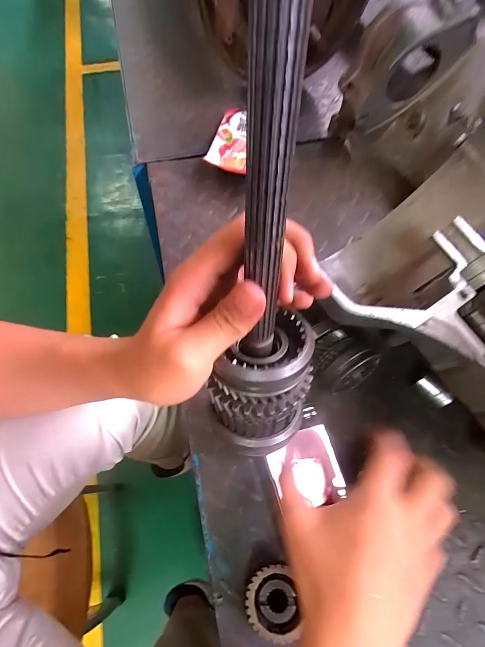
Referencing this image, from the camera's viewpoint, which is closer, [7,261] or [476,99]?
[476,99]

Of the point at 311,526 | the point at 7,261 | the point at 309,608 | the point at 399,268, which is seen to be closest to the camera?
the point at 309,608

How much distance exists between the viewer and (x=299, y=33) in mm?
109

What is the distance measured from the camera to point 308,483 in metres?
0.30

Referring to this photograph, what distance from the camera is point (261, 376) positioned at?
18.1 centimetres

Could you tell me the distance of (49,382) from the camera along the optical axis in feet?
0.78

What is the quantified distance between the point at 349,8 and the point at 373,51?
0.489 ft

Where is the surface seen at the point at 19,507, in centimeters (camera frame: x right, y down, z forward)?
(-28.9, 24.1, 33.4)

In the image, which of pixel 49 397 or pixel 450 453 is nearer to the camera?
pixel 49 397

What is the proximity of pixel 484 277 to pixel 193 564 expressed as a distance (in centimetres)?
93.3

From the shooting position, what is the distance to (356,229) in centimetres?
49.5

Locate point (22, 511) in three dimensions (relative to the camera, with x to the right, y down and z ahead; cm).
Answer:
(-28.9, 24.9, 33.9)

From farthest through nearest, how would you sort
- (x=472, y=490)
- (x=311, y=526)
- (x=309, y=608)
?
(x=472, y=490)
(x=311, y=526)
(x=309, y=608)

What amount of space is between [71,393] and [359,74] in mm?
565

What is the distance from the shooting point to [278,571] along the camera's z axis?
24.7 cm

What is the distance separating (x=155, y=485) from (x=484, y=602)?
82.1 cm

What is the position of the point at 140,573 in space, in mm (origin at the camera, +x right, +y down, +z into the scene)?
(-297, 727, 747)

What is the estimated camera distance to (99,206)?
1.47m

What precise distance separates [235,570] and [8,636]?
0.30 metres

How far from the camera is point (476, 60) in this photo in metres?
0.46

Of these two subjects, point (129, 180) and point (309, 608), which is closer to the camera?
point (309, 608)

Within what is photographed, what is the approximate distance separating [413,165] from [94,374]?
0.55m

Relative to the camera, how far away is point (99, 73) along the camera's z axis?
1.74m
